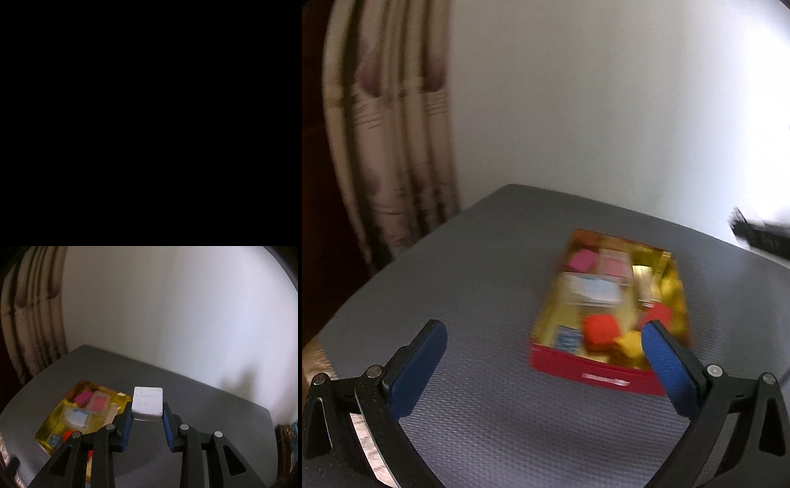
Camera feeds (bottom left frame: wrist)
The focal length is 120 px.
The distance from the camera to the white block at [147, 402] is 4.5 in.
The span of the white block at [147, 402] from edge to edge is 1.2 in.
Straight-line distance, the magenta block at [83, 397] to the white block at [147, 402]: 11.6 in.
